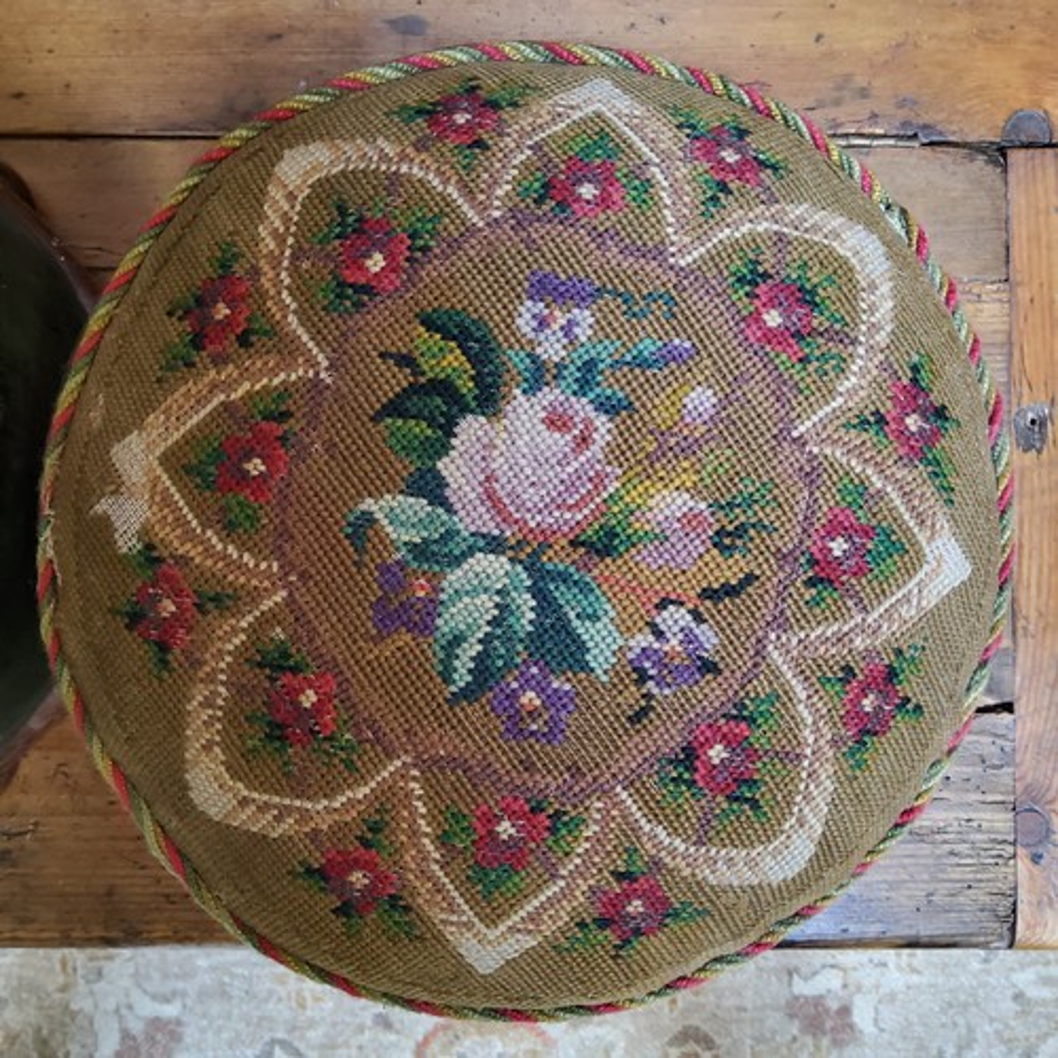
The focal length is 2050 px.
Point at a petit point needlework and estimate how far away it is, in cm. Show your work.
Location: (523, 527)
Edges: (252, 942), (803, 121)
Size in the image = sqrt((803 - 252)^2 + (942 - 121)^2) = 989 px
True size: about 33.0 cm
Distance = focal length * true size / size in the image = 2050 * 33.0 / 989 = 68.4 cm
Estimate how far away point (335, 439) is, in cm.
67.3
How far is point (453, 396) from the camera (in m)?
0.665
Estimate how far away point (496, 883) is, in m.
0.686
